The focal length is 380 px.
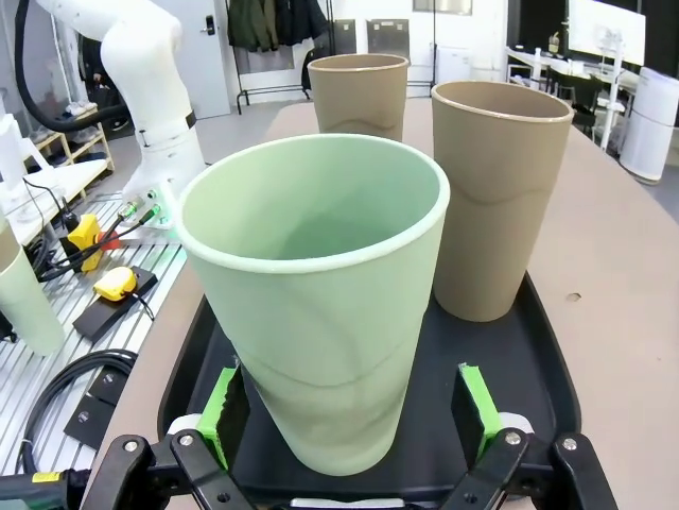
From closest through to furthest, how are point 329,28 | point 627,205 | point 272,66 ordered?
point 627,205, point 329,28, point 272,66

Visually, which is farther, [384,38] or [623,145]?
[384,38]

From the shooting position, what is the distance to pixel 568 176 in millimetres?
455

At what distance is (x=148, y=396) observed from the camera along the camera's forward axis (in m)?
0.24

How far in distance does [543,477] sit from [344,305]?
0.07 meters

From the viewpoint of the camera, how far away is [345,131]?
0.30 metres

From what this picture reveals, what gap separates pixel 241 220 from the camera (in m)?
0.15

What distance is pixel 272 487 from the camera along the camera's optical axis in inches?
7.53

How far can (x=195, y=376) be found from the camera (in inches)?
9.83

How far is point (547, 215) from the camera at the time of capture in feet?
1.26

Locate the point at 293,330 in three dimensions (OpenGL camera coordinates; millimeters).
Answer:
(-13, -16, -100)

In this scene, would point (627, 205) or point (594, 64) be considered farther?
point (594, 64)

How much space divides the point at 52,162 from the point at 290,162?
10.196 feet

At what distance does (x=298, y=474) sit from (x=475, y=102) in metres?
0.26

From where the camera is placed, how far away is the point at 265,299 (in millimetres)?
92

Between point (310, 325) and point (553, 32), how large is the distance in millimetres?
4605

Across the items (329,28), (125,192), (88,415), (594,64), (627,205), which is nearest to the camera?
(88,415)

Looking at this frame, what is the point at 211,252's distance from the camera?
93 millimetres

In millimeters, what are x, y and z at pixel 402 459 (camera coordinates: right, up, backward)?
(35, -107, -200)

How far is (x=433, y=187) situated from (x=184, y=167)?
0.61 m

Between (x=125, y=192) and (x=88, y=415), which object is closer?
(x=88, y=415)

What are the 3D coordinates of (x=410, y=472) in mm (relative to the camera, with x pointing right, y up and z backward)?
(39, -113, -194)

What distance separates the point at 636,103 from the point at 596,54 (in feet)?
1.51
